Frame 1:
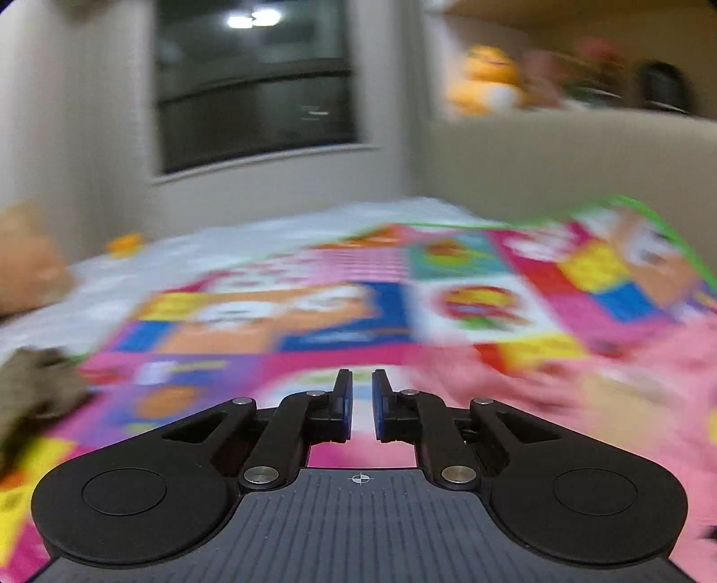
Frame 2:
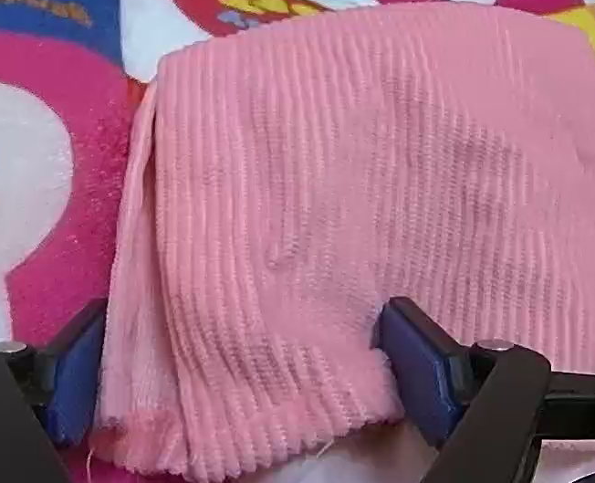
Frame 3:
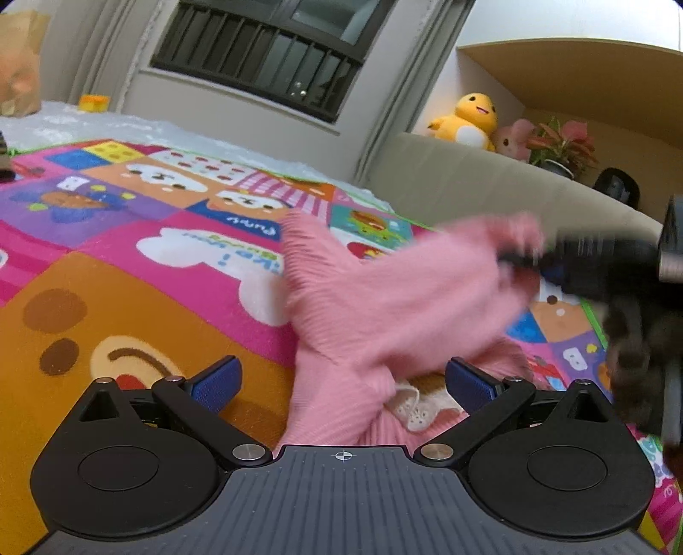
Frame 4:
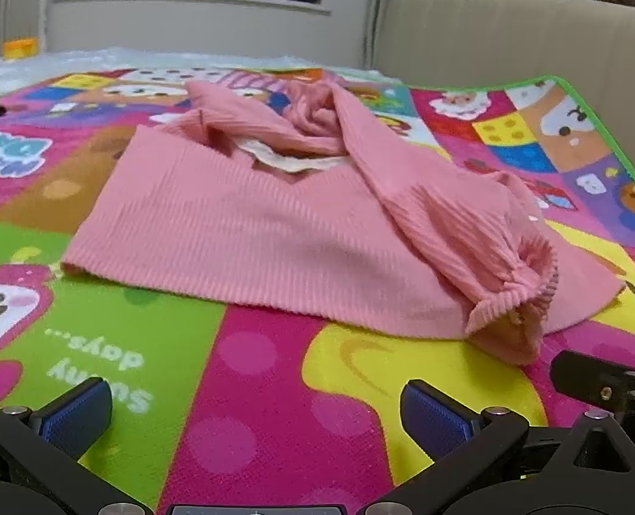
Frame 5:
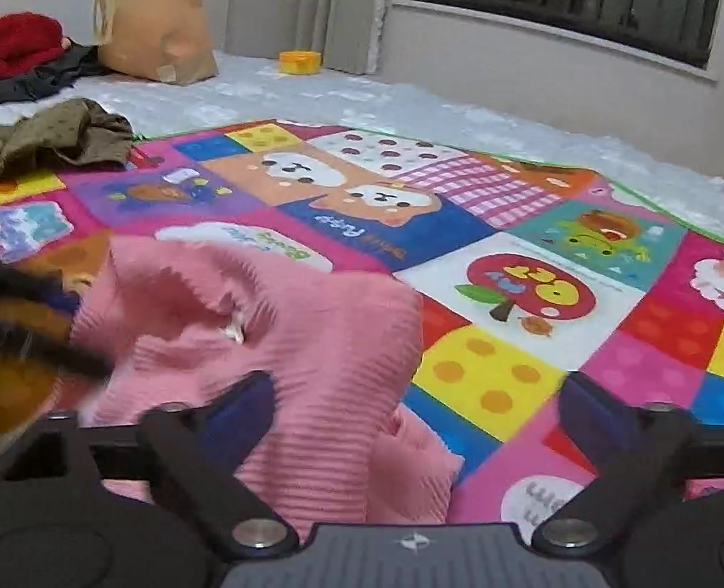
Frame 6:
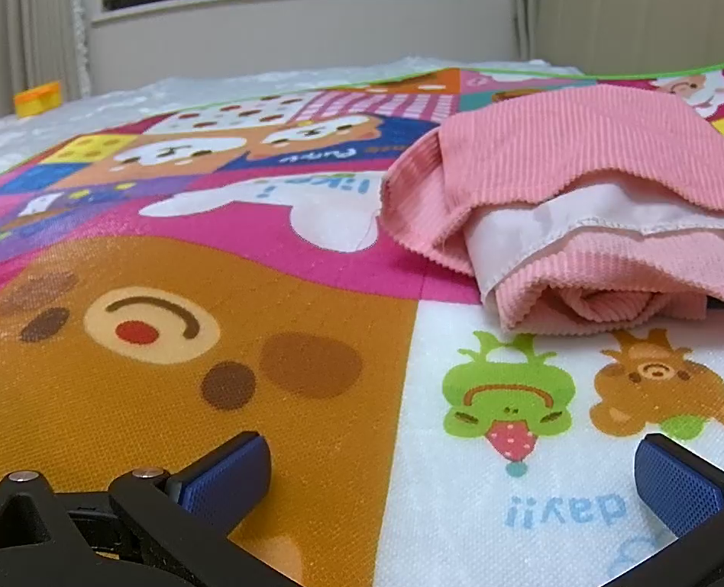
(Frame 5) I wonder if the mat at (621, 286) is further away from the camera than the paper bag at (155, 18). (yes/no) no
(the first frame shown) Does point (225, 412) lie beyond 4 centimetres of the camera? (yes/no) yes
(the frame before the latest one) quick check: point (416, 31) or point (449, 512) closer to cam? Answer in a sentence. Point (449, 512) is nearer the lens.
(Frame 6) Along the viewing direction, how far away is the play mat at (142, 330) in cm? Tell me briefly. 19.9 centimetres.
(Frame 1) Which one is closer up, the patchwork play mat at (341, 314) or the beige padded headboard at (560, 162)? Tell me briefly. The patchwork play mat, I think.
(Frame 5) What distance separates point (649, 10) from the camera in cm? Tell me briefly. Roughly 173.6 centimetres.
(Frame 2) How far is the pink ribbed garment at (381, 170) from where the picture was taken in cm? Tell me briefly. 16.0 centimetres from the camera.
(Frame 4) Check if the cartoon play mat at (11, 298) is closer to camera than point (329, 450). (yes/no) no
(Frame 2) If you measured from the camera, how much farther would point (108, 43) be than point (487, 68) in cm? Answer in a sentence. Point (108, 43) sits 8.9 centimetres further back.
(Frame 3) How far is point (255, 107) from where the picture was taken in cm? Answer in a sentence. It's 181.6 centimetres away.
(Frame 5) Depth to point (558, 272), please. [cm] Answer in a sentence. The depth is 53.5 centimetres.
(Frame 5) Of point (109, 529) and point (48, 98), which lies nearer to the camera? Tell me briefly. Looks like point (109, 529).
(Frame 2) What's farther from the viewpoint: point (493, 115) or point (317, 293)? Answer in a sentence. Point (493, 115) is more distant.
